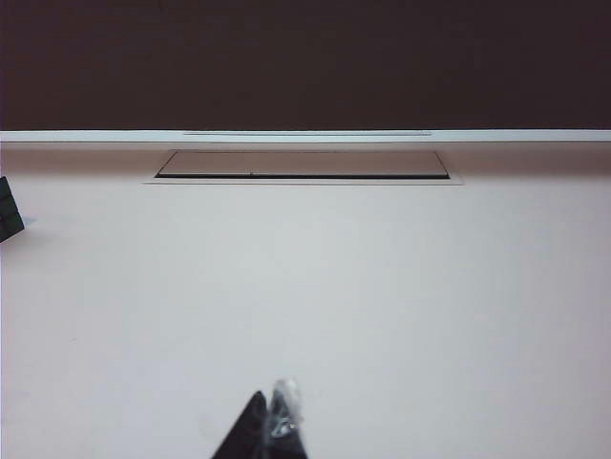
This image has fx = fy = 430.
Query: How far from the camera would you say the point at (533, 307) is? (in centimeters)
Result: 33.3 cm
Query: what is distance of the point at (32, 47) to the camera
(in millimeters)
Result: 588 mm
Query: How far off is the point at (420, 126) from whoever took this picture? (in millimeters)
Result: 628 mm
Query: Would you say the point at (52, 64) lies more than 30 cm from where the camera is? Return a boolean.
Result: true
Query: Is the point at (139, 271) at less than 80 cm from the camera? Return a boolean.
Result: true
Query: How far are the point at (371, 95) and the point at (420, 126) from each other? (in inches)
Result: 3.4 in
